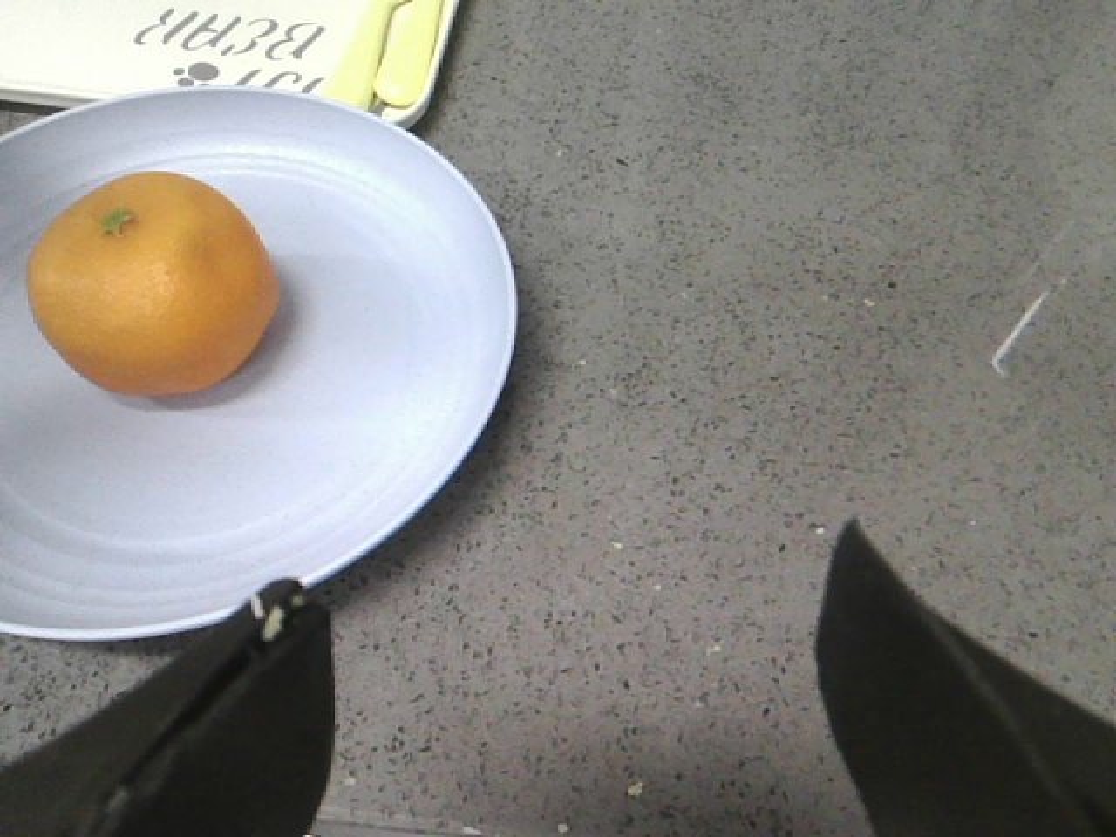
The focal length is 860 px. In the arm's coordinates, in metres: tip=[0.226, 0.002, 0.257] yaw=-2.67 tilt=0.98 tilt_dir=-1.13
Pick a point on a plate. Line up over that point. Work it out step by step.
Plate: at (152, 510)
Spot straight below the gripper: (553, 827)
Offset right in the picture ≈ -0.129 m
Offset up in the picture ≈ 0.094 m
Picture right, in the arm's axes = (cos(yaw), sin(yaw)) = (cos(-2.67), sin(-2.67)) = (-0.891, -0.454)
Picture up, in the arm's axes = (-sin(yaw), cos(yaw)) = (0.454, -0.891)
Move = offset right × picture right + offset up × picture up = -0.129 × (-0.891, -0.454) + 0.094 × (0.454, -0.891) = (0.158, -0.025) m
Target = tip + move = (0.226, 0.002) + (0.158, -0.025) = (0.384, -0.023) m
Distance to move = √(0.158² + (-0.025)²) = 0.160 m
Lined up before the move (within 0.02 m)? 0.160 ≥ 0.02, so no
